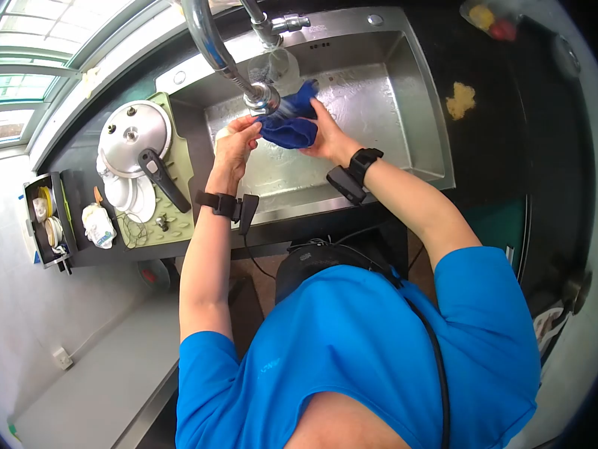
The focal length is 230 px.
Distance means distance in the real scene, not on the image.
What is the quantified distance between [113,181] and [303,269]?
551 millimetres

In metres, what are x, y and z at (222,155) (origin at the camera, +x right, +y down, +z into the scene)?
(-0.123, -0.112, 0.346)

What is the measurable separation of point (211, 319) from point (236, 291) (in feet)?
3.890

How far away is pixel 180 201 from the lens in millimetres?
501

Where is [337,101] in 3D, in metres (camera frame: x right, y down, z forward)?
(0.117, -0.353, 0.592)

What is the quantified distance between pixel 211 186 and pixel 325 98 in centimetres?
44.9

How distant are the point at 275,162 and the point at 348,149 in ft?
1.081

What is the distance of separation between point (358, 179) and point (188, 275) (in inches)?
12.32

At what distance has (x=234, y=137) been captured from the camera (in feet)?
1.168

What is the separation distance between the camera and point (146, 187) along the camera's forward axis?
1.681ft

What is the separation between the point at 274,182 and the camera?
687 mm

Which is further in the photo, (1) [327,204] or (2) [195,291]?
(1) [327,204]

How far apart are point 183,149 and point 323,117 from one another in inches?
13.52

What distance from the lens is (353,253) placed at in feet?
1.458

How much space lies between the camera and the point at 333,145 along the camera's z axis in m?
0.392

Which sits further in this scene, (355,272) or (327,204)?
(327,204)

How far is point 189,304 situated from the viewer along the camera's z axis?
29.7 cm

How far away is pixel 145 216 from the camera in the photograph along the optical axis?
53.7 centimetres

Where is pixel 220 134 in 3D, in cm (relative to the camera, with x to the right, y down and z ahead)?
(-14.0, -16.2, 37.4)

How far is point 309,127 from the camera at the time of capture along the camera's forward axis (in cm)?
40.0
